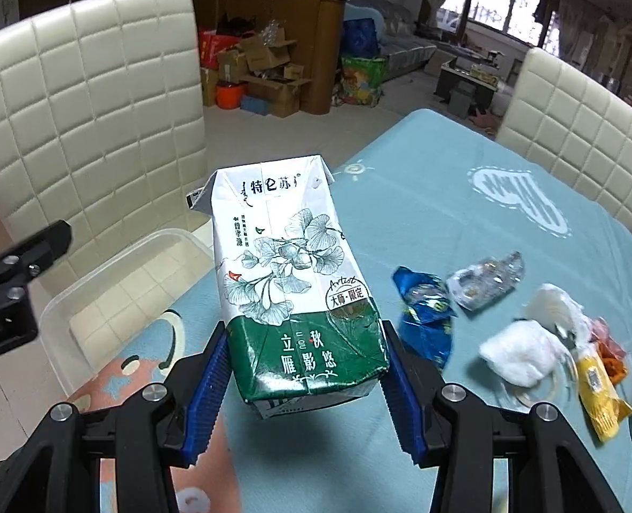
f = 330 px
<question>What distance is there between pixel <244, 176> and pixel <213, 34>? (in millimeters)</question>
<answer>2344mm</answer>
<question>What distance separates pixel <244, 176> from the camera? (in millimeters)</question>
<answer>139mm</answer>
<question>Is pixel <213, 34> farther from the camera than pixel <474, 351>, or is it the other way around?</question>
<answer>Pixel <213, 34></answer>
<question>Determine the additional camera distance of pixel <496, 234> over pixel <171, 401>. (in millimeters)</question>
<answer>241mm</answer>
<question>distance pixel <36, 185> and pixel <357, 202>
(in millimeters)</question>
<answer>432mm</answer>
<question>How far away from the viewer does pixel <357, 202> sit? (in millimeters)</question>
<answer>312mm</answer>
<question>How far is pixel <36, 185> from me, looking through this camera? (in millimeters)</question>
<answer>327mm</answer>
